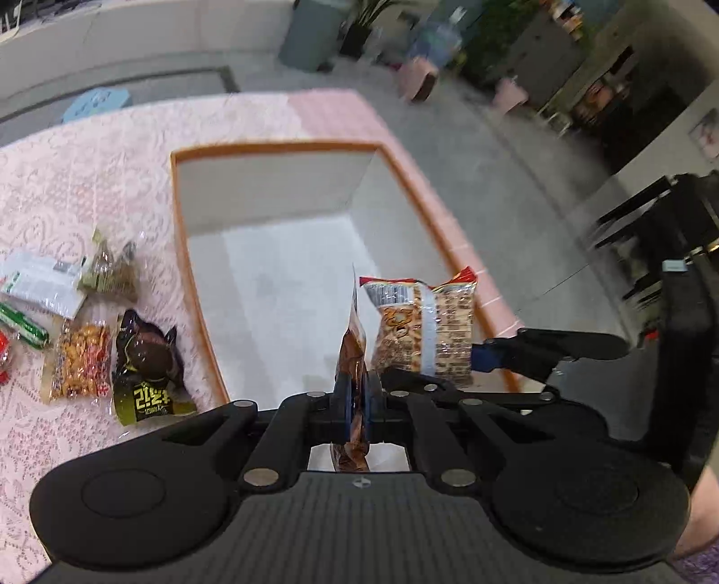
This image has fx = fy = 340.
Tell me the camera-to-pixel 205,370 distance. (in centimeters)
About 25.1 cm
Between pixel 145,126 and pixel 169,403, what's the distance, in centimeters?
About 35.9 cm
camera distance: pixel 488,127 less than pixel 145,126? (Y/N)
N
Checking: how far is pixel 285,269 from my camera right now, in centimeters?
About 32.4 cm
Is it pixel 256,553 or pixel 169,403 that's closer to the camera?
Pixel 256,553
